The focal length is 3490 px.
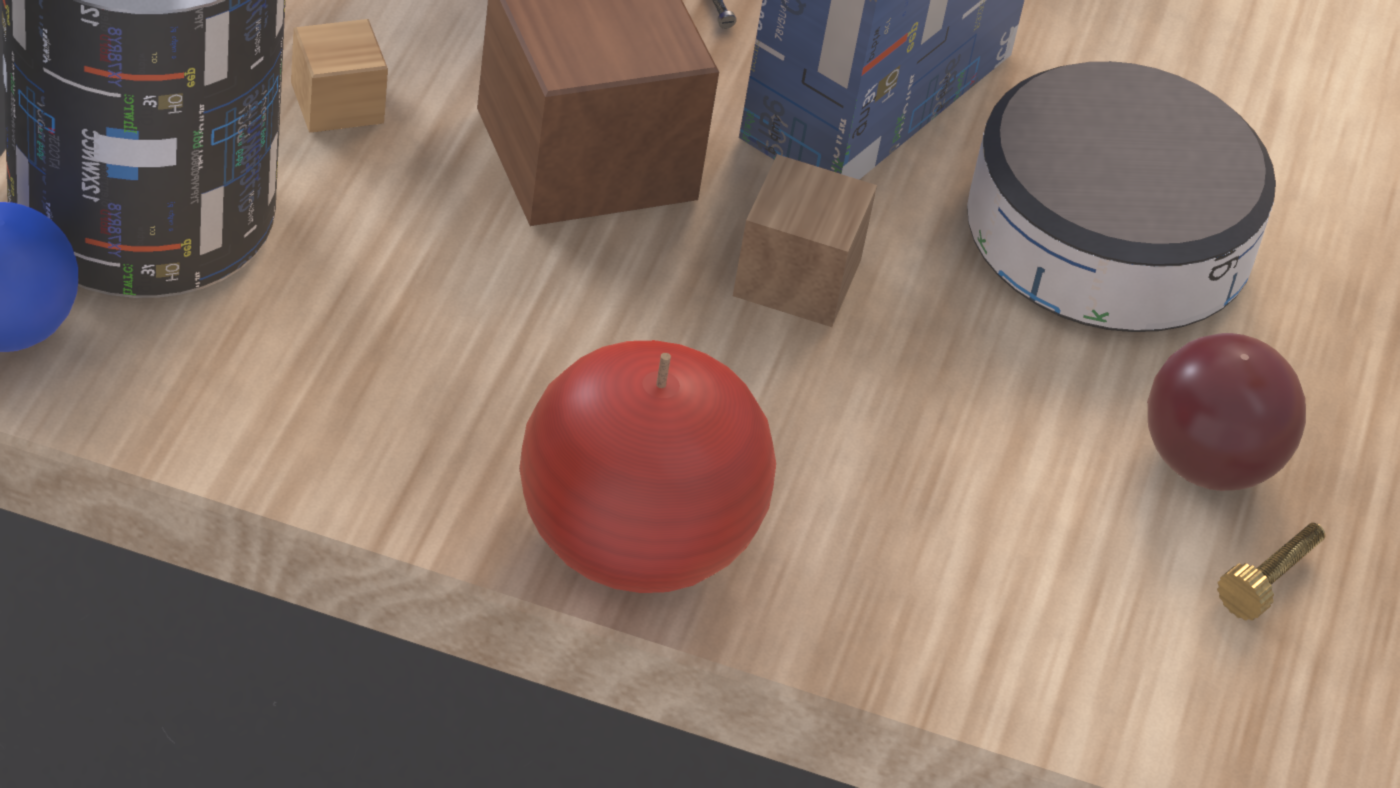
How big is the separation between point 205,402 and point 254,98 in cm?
8.2

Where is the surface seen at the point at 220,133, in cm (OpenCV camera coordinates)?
(-12.6, -6.9, 92.0)

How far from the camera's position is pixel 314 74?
0.997 m

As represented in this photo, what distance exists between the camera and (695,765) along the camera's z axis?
1.837 meters

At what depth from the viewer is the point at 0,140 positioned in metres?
2.102

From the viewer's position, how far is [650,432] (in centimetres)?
86.6

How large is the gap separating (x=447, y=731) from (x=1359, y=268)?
0.896m

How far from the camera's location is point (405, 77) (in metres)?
1.034

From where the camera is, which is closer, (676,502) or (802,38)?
(676,502)

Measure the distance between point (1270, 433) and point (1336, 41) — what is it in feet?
0.704

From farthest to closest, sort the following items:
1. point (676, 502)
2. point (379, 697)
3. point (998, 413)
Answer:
1. point (379, 697)
2. point (998, 413)
3. point (676, 502)

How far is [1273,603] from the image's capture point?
93.1 cm

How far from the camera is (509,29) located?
98.2cm

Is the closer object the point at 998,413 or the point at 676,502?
the point at 676,502

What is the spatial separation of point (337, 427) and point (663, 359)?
0.112 meters

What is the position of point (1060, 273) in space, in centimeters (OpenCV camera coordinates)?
(10.1, -3.4, 98.1)

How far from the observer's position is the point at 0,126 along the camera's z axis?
6.924 feet

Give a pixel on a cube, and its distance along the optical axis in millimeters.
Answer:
(596, 104), 969 millimeters
